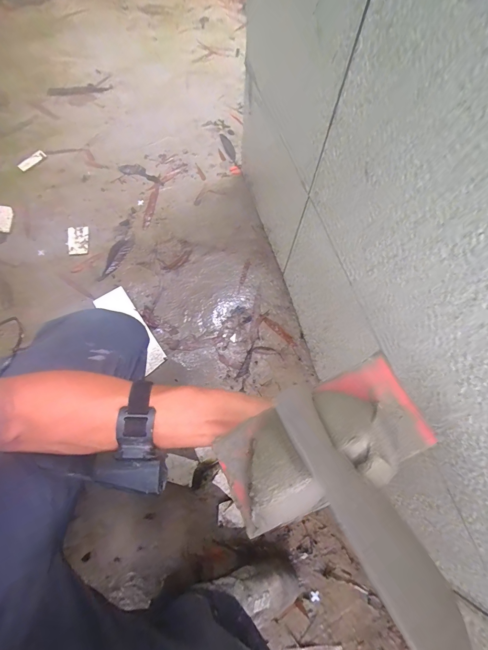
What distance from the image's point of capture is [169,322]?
2.479 ft

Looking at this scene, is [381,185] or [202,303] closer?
[381,185]

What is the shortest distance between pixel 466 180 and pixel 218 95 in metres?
1.234

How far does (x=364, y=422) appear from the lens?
0.241m

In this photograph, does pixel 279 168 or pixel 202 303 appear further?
pixel 202 303

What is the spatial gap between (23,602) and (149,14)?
6.760 feet

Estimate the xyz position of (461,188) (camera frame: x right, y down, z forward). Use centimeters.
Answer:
(17.4, -10.9, 24.5)

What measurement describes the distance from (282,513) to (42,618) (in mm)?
247

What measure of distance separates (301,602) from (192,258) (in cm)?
80.6

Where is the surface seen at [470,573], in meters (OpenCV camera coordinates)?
(0.277, 0.306, 0.375)

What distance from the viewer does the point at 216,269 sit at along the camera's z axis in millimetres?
807

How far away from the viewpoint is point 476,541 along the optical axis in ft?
1.149

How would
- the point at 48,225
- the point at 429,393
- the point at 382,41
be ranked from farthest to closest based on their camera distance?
the point at 48,225, the point at 429,393, the point at 382,41

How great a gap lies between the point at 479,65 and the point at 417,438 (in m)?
0.282

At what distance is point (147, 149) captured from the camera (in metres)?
0.991

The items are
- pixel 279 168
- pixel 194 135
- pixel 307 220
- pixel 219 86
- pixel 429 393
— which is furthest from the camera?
pixel 219 86

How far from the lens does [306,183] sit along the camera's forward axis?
0.509 m

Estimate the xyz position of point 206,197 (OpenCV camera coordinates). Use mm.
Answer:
(-112, -383, 915)

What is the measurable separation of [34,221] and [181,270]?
0.472 metres

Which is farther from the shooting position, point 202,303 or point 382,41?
point 202,303

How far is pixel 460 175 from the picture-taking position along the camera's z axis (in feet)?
0.796

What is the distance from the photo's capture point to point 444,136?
247mm

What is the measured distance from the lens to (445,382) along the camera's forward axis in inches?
12.79
